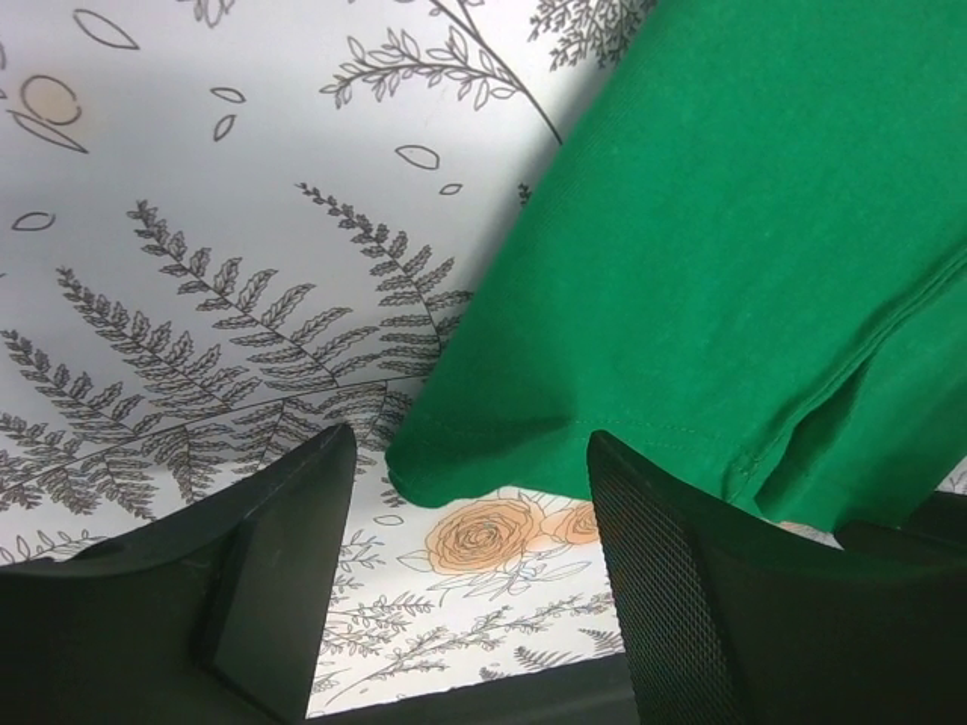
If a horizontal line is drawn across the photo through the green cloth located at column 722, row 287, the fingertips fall below it.
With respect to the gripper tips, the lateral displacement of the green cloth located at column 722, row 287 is 6.4 centimeters to the right.
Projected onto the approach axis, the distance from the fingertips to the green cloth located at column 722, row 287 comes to 2.9 centimeters.
